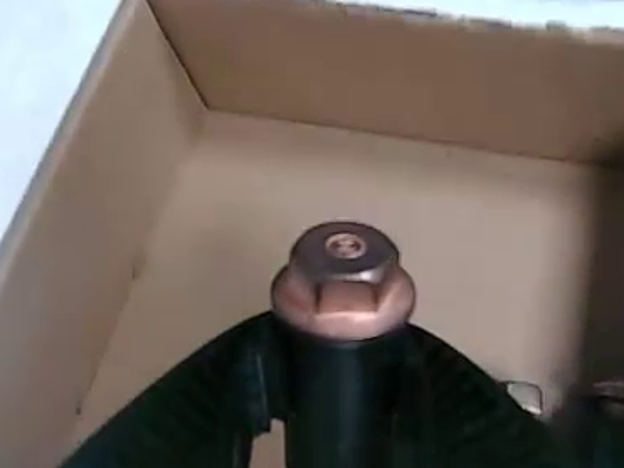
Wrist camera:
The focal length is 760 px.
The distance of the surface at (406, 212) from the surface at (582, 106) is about 0.055 metres.
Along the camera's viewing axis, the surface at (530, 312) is 0.191 metres out.
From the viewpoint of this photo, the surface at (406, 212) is 0.211 metres away.
